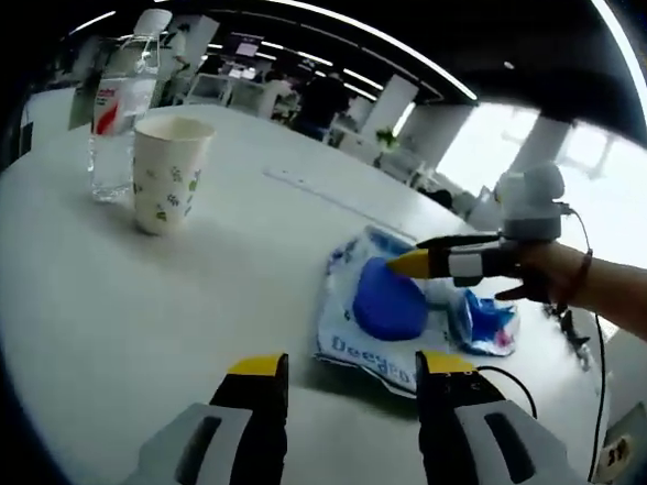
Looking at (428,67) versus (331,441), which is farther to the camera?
(428,67)

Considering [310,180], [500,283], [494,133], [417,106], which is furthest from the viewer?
[417,106]

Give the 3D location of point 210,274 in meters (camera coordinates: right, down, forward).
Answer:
(-0.080, 0.021, 0.151)

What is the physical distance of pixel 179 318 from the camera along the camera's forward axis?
0.113 metres

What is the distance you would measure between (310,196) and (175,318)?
0.268 m

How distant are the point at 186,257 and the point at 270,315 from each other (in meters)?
0.076

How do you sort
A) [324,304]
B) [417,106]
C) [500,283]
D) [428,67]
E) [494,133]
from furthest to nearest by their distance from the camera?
[417,106], [428,67], [494,133], [500,283], [324,304]

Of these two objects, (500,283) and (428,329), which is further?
(500,283)

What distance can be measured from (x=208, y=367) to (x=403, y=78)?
615.1 centimetres

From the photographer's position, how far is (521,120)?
2.087m

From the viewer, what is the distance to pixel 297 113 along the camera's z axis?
7.612ft

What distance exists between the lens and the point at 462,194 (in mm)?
2515

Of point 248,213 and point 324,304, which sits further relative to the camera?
point 248,213

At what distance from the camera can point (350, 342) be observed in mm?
138

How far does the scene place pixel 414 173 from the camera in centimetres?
305.7

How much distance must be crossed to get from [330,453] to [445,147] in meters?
4.854

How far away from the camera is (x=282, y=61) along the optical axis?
2395mm

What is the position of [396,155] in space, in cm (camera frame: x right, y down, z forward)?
(99.7, -122.8, 299.8)

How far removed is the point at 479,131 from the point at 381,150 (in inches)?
75.37

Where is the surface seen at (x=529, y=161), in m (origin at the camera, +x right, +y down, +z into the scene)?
(2.456, -1.054, 1.876)

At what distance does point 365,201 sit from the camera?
1.467ft

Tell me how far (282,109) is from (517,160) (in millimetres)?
2955

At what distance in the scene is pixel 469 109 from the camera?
11.021 feet
